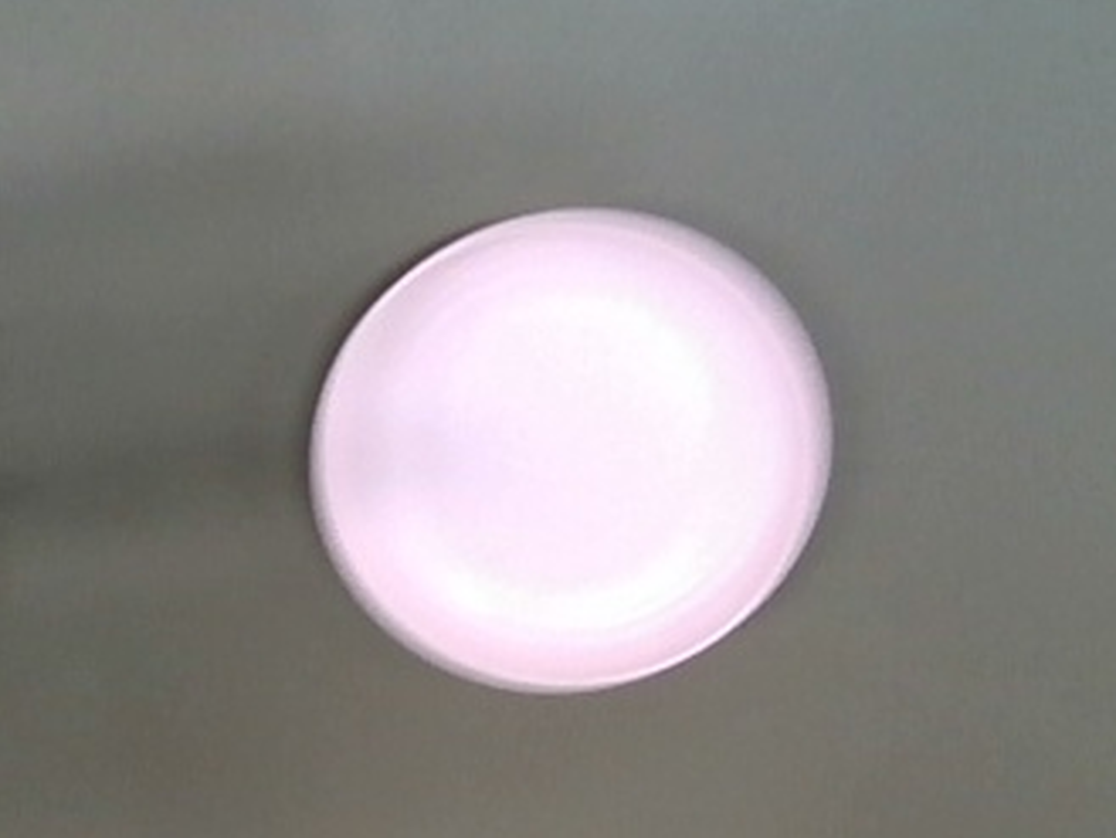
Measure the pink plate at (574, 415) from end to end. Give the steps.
Actual span: about 20.3 cm
Opposite edges: (313, 451), (829, 451)
Apparent span = 829 - 313 = 516 px
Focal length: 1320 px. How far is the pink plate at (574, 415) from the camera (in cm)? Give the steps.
Depth = focal length * actual span / apparent span = 1320 * 20.3 / 516 = 51.9 cm
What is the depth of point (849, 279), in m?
0.513
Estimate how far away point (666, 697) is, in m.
0.579
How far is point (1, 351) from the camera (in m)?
0.534
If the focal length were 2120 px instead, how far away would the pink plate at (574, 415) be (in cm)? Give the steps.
Depth = focal length * actual span / apparent span = 2120 * 20.3 / 516 = 83.4 cm
